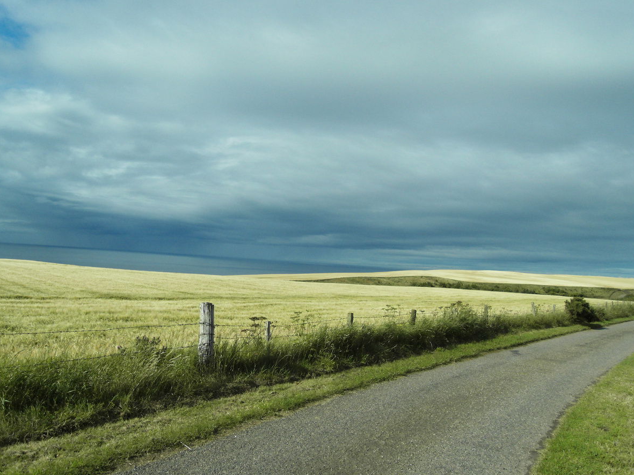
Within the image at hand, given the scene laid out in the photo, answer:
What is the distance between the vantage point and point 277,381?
331 inches

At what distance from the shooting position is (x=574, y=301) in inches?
1040

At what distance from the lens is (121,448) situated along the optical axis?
492 centimetres

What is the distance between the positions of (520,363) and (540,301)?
4096 cm

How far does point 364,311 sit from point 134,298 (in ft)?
56.7

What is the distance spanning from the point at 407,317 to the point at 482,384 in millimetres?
9017

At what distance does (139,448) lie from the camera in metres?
4.96

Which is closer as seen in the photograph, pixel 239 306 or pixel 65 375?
pixel 65 375

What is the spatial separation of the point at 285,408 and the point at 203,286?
4006cm

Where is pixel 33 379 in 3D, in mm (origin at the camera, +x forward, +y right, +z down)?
(5979, -4229, 2126)

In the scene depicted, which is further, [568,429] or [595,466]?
[568,429]

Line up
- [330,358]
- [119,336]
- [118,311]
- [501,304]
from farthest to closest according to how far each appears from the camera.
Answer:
[501,304]
[118,311]
[119,336]
[330,358]

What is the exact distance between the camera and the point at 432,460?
525cm

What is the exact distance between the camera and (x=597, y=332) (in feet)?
74.7

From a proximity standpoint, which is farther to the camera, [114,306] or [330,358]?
[114,306]

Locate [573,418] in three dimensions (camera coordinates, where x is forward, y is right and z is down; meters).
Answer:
(7.15, 4.41, 3.14)

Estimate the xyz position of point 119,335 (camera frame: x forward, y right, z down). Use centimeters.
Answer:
(1345, -656, 330)

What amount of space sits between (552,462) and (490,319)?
42.7 feet

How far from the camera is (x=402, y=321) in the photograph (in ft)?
48.7

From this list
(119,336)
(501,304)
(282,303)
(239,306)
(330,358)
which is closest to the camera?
(330,358)

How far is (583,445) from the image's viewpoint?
5.94m

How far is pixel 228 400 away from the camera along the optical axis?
23.1ft

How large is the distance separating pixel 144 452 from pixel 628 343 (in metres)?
20.3
